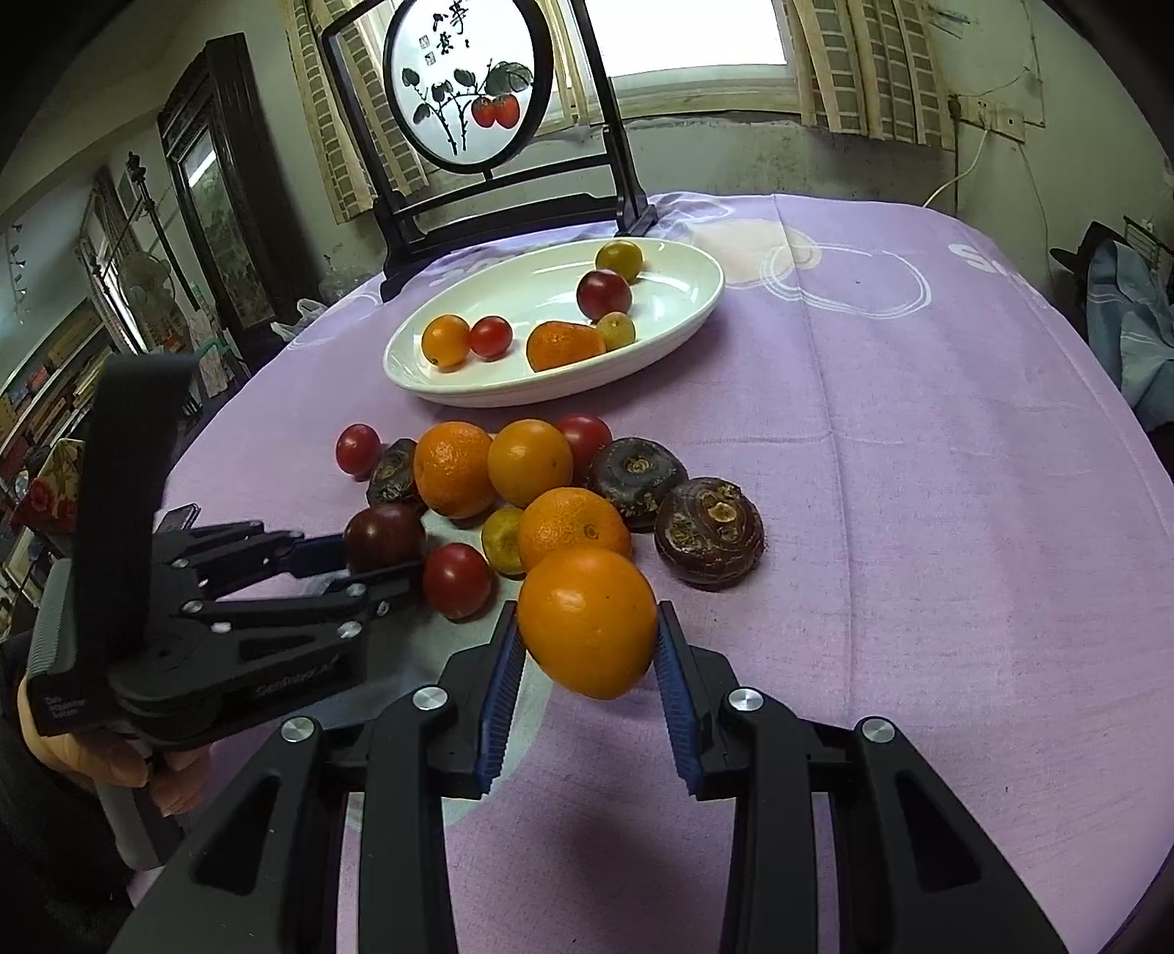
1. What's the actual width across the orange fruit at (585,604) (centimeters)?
3.3 cm
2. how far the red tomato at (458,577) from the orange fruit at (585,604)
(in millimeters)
85 mm
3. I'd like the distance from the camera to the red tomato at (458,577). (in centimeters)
17.0 cm
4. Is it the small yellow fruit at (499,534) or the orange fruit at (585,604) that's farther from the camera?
the small yellow fruit
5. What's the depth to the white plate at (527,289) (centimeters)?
38.3 cm
